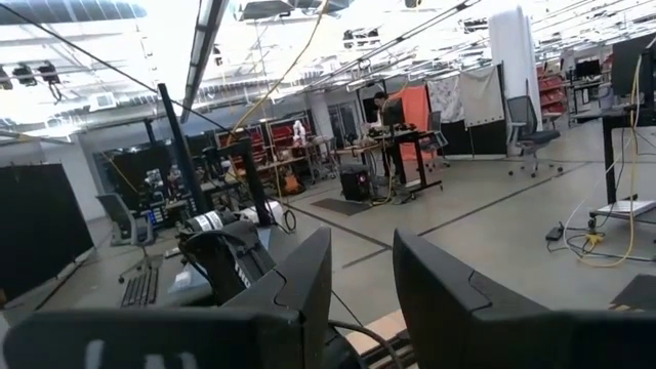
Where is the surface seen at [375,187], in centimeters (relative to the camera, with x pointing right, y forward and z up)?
(64.0, 498.9, -1.1)

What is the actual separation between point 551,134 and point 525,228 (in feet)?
8.461

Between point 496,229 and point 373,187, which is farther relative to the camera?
point 373,187

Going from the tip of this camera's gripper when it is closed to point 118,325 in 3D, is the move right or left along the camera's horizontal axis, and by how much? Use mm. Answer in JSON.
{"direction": "left", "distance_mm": 33}

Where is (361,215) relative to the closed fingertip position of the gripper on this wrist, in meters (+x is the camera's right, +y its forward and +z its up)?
(0.367, 4.322, -0.373)

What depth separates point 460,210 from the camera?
12.587ft

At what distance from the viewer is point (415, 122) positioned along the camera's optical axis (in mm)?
4849

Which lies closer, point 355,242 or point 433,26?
point 355,242

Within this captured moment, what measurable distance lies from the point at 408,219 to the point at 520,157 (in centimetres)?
259.1

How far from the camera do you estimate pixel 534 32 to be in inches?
200.90

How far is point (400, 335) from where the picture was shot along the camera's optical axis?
738mm

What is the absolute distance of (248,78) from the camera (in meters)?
5.249

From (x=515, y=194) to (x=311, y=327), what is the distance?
14.695 feet

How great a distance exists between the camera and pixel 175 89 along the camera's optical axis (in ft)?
15.992

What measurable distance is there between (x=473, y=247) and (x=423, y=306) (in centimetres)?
318.5

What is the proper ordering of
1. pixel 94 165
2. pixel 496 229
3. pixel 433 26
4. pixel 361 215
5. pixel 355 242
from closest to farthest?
pixel 496 229
pixel 355 242
pixel 361 215
pixel 94 165
pixel 433 26

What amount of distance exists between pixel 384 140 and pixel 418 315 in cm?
476.7

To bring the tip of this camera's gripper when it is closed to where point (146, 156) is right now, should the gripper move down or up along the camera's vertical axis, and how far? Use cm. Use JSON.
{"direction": "up", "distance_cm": 33.4}

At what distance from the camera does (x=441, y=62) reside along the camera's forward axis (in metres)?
5.753

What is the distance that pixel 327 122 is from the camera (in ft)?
18.514

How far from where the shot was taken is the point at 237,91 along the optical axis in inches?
206.96

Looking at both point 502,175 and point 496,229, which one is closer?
point 496,229

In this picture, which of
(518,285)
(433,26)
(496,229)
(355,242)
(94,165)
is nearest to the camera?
(518,285)

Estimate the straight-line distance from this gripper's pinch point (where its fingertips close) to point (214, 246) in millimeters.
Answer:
347

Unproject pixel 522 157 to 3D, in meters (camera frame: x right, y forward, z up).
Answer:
(3.001, 5.234, 0.460)

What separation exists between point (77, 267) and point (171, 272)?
3960 mm

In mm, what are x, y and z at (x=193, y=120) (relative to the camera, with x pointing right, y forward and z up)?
(-2151, 5093, 1014)
